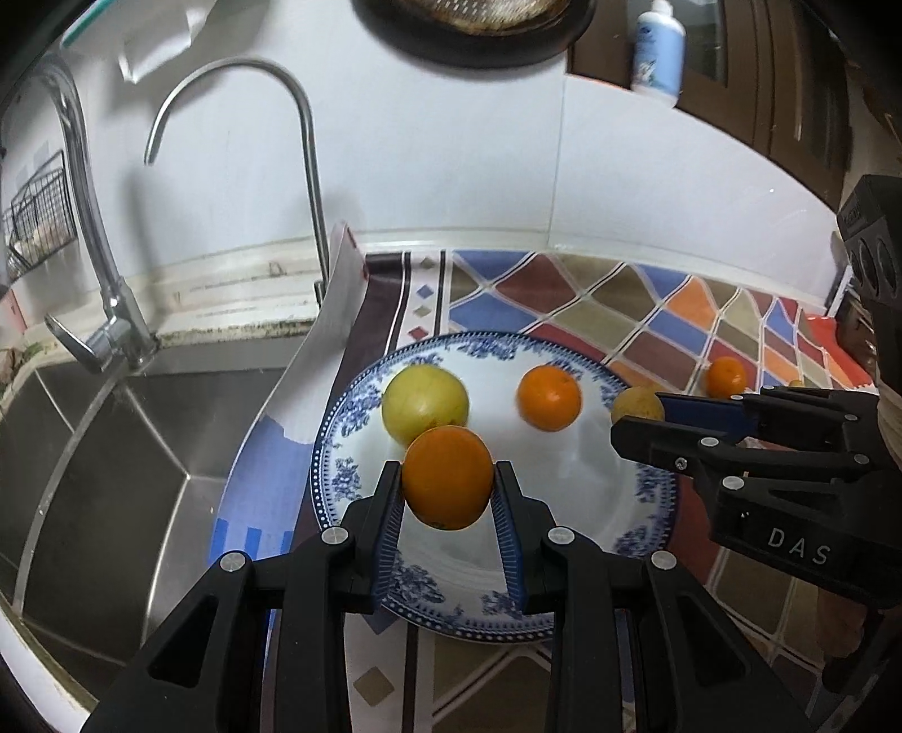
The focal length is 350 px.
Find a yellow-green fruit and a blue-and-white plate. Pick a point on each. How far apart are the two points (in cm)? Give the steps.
Yellow-green fruit: pixel (424, 398), depth ~ 17.6 cm
Blue-and-white plate: pixel (449, 588), depth ~ 13.5 cm
Offset across the image ~ 8.4 cm
Depth offset = 17.6 - 13.5 = 4.1 cm
Distance = sqrt(offset across the image**2 + depth offset**2) = sqrt(8.4**2 + 4.1**2) = 9.3 cm
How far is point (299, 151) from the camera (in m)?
0.266
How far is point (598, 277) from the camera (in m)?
0.346
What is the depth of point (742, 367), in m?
0.220
